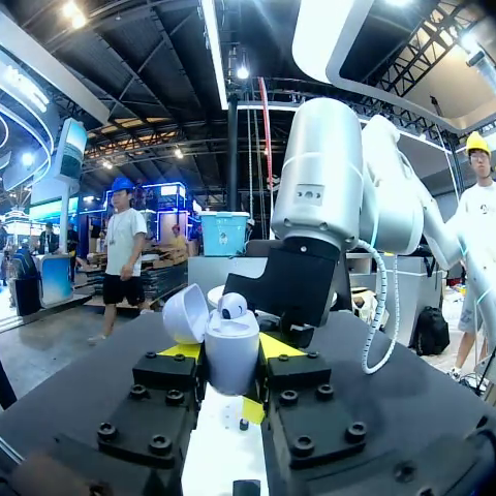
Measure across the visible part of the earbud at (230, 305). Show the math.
Physical span ≈ 1.4 cm
Opposite edges: (218, 305), (246, 305)
Apparent span = 246 - 218 = 28 px
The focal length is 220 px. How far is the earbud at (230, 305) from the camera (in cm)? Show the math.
Depth = focal length * physical span / apparent span = 220 * 1.4 / 28 = 11.0 cm
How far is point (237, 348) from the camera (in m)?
0.089
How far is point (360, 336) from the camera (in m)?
0.432
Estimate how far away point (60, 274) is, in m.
2.486
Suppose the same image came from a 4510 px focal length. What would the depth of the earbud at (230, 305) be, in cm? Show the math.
Depth = focal length * physical span / apparent span = 4510 * 1.4 / 28 = 225.5 cm
